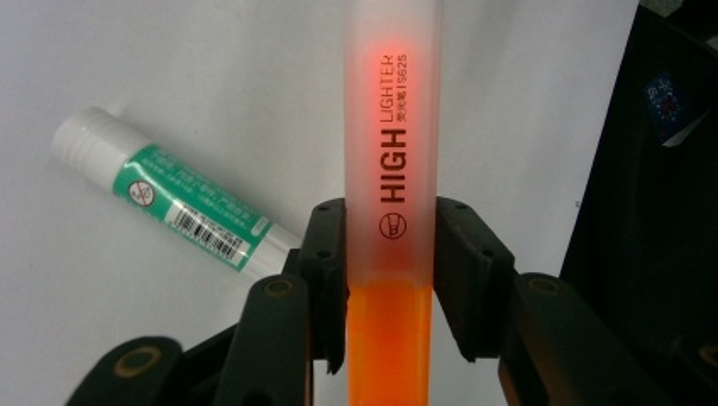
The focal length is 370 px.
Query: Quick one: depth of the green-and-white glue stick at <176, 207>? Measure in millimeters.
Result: 135 mm
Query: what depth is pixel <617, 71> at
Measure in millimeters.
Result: 187 mm
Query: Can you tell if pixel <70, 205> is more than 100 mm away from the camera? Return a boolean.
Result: true
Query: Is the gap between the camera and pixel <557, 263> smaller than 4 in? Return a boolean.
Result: false
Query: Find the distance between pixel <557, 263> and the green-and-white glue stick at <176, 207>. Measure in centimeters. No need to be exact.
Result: 18 cm
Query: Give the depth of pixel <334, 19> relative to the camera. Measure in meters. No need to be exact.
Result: 0.17 m
